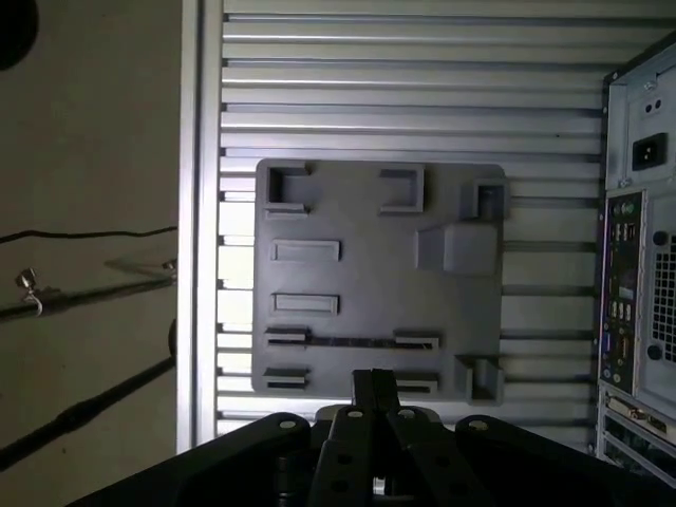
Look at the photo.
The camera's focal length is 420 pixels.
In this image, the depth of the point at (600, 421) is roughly 35.4 cm.
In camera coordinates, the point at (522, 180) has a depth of 36.6 cm.
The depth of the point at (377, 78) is 36.7 cm.
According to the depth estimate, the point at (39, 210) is 118.2 cm from the camera.
